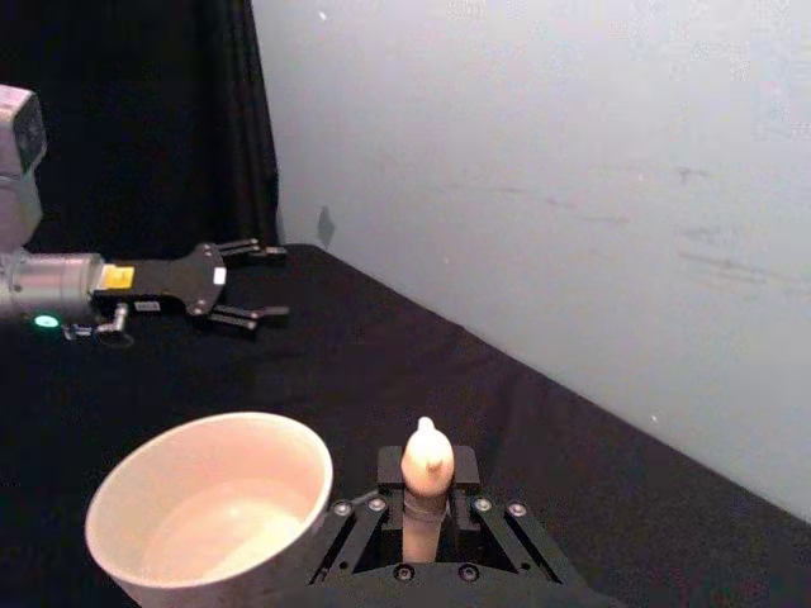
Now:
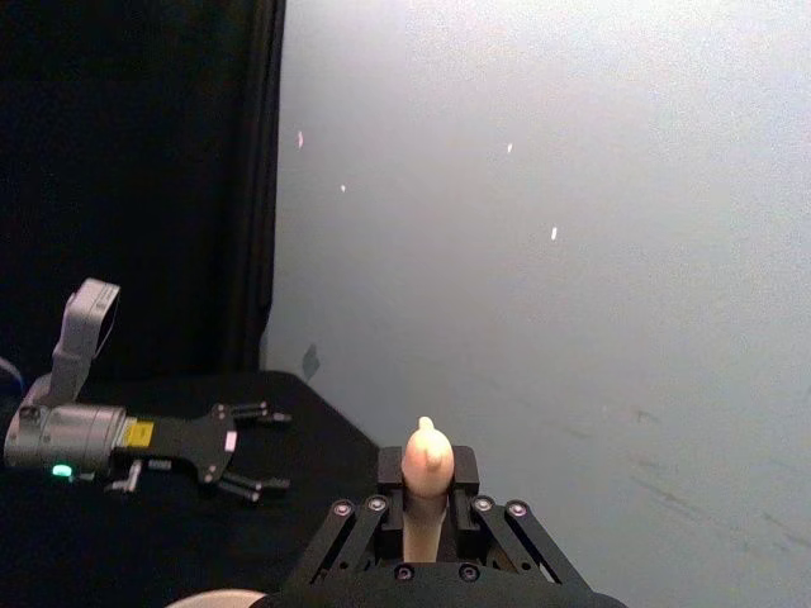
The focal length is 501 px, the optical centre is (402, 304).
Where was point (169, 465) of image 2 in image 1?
[157, 305]
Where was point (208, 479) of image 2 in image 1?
[197, 312]
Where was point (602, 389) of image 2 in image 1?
[637, 157]
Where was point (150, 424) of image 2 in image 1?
[130, 268]
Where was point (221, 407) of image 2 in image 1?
[206, 246]
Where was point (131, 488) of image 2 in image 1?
[117, 328]
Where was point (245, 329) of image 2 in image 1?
[256, 208]
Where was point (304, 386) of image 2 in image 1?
[323, 253]
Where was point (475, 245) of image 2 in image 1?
[473, 27]
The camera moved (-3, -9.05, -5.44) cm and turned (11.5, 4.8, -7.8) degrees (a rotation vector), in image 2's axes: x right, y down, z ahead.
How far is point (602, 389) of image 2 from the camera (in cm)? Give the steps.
Same point in image 1: (637, 157)
Lens distortion: small
Corrected for the turn = (637, 157) rotated by (-11.5, -4.8, 7.8) degrees = (591, 292)
Disparity in y = 292 - 389 = -97 px
Pixels from centre = 292 - 304 = -12 px
Depth = (focal length * move down - pixels from centre * move ahead) / disparity = (501 * (-9.05) - (-12) * (-5.44)) / (-97) = (-4534.05 - 65.28) / (-97) = -4599.33 / (-97) = 47.4 cm
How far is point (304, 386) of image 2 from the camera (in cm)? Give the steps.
Same point in image 1: (323, 253)
Lens distortion: small
Corrected for the turn = (323, 253) rotated by (-11.5, -4.8, 7.8) degrees = (280, 340)
Disparity in y = 340 - 386 = -46 px
Pixels from centre = 340 - 304 = 36 px
Depth = (focal length * move down - pixels from centre * move ahead) / disparity = (501 * (-9.05) - 36 * (-5.44)) / (-46) = (-4534.05 - (-195.84)) / (-46) = -4338.21 / (-46) = 94.3 cm
